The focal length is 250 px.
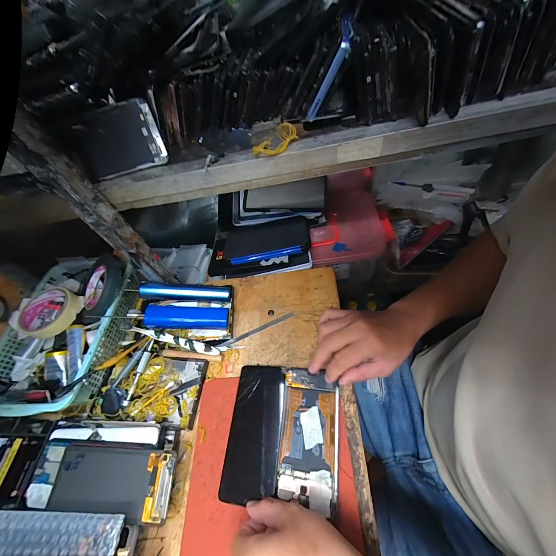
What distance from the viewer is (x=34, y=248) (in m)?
0.442

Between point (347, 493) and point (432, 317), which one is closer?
point (347, 493)

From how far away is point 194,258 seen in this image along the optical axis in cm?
62.0

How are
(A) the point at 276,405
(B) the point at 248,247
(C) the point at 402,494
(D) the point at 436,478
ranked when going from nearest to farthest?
(D) the point at 436,478
(C) the point at 402,494
(B) the point at 248,247
(A) the point at 276,405

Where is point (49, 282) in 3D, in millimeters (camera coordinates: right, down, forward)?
(-436, 9, 481)

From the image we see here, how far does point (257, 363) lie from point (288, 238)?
0.863 ft

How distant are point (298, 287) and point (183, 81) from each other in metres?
0.325

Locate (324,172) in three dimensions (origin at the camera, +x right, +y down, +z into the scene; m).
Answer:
(0.057, -0.129, 0.310)

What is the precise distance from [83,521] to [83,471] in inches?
2.20

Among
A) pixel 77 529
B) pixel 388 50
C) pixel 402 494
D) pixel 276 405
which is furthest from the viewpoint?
pixel 276 405

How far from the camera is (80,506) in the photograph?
0.294 meters

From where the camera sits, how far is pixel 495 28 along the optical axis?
220mm

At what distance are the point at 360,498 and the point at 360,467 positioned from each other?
0.028m

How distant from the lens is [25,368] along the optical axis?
40.8 centimetres

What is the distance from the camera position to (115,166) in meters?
0.326

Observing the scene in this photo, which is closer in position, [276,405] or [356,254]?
[356,254]

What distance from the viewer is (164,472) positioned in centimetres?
30.3

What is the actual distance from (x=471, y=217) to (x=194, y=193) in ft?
1.749

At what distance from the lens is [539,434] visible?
0.775 ft

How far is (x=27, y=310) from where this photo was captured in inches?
16.98

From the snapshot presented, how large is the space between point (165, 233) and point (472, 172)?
750 millimetres

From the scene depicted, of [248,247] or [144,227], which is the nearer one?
[248,247]

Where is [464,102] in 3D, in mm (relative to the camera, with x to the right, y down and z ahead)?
(196, -184, 265)
